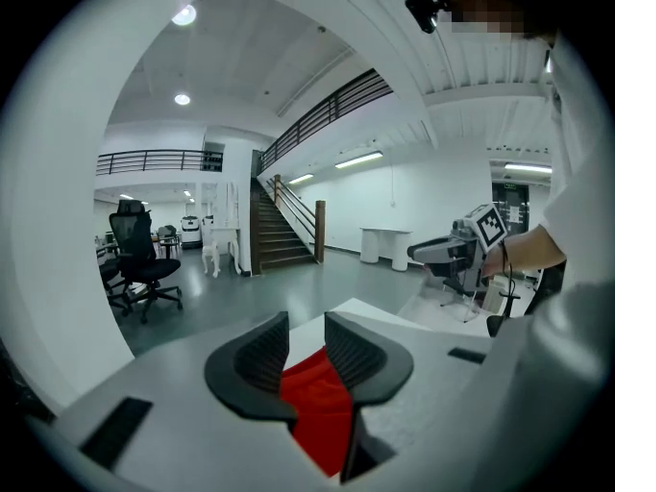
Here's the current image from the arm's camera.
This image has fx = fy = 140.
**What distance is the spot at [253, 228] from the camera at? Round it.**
7 feet

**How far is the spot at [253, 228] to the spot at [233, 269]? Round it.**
3 feet

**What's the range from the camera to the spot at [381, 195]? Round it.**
10 feet

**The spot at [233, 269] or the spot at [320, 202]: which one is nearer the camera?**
The spot at [233, 269]

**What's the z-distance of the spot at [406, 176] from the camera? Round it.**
8 feet

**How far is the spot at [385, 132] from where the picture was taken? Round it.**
7 feet

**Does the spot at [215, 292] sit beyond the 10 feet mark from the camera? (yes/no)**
No

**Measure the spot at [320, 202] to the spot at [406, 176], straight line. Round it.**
6 feet

